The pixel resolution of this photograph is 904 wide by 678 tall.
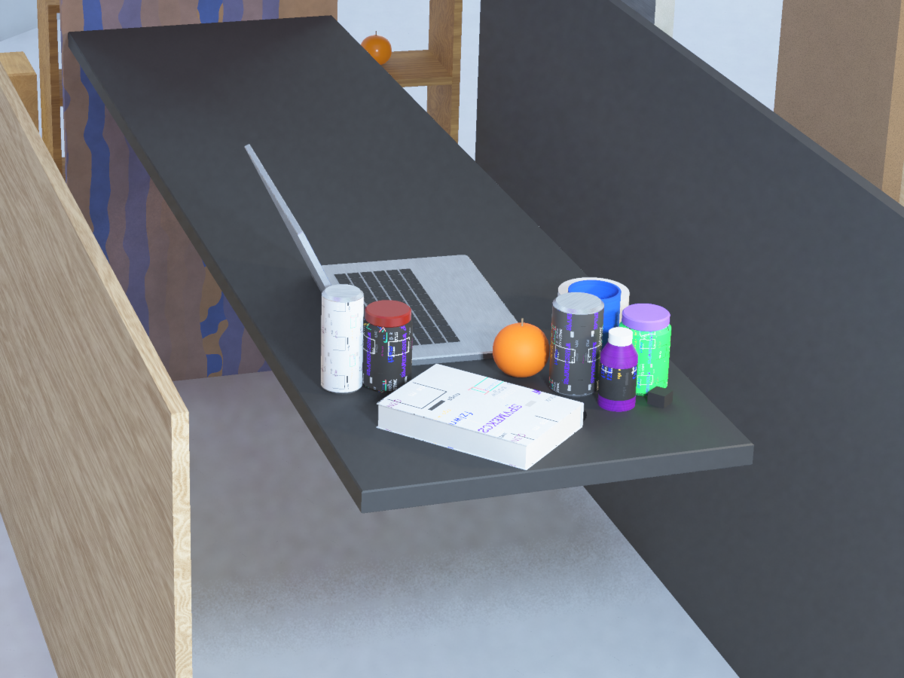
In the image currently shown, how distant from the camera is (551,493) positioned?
4576 mm

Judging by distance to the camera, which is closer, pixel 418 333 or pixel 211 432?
pixel 418 333

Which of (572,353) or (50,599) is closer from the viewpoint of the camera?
(572,353)

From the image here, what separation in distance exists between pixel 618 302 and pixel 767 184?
557mm

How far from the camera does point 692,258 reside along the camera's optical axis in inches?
158.06

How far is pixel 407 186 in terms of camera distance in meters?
3.924

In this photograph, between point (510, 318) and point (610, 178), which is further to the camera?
point (610, 178)

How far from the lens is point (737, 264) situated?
3.849m

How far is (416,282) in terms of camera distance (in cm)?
352.7

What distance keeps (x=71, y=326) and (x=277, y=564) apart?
0.959 meters

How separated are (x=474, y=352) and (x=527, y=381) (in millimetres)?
93

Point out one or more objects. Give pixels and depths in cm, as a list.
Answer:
- book (481, 416): 308.3 cm
- can (575, 344): 318.8 cm

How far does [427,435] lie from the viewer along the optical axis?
10.125ft

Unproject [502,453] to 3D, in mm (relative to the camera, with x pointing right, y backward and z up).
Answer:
(62, -3036, -138)

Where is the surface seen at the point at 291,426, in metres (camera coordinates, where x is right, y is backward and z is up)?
(-0.308, -4.805, -0.167)

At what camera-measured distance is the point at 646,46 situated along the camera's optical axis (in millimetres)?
4109

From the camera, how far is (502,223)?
378.8 centimetres

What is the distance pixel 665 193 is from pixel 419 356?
92.7cm
